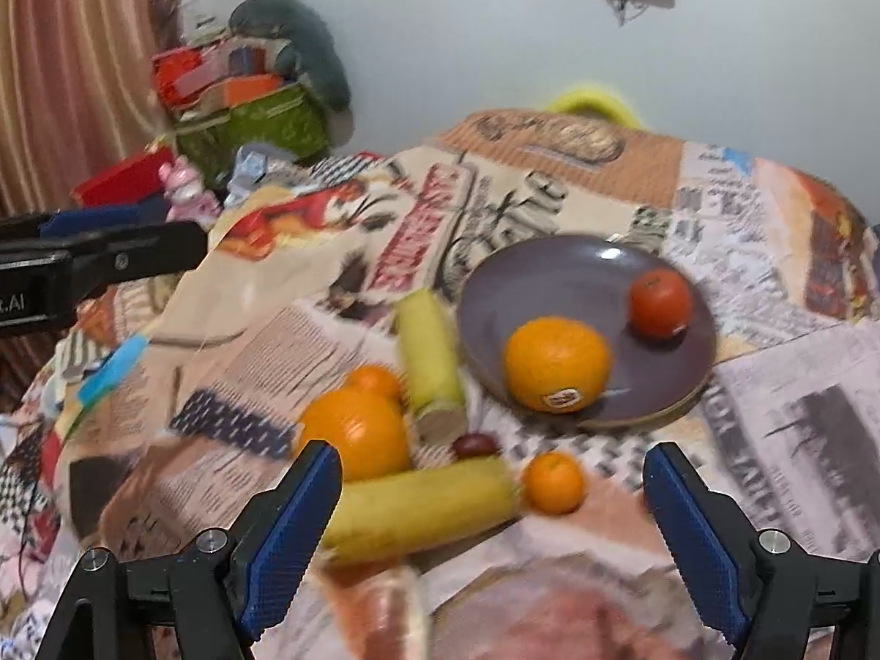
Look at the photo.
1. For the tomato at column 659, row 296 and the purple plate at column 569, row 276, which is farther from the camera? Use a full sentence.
Checking the tomato at column 659, row 296 against the purple plate at column 569, row 276, the farther from the camera turns out to be the purple plate.
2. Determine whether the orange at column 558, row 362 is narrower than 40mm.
No.
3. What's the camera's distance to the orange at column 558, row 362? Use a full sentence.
The distance between the lens and the orange at column 558, row 362 is 242mm.
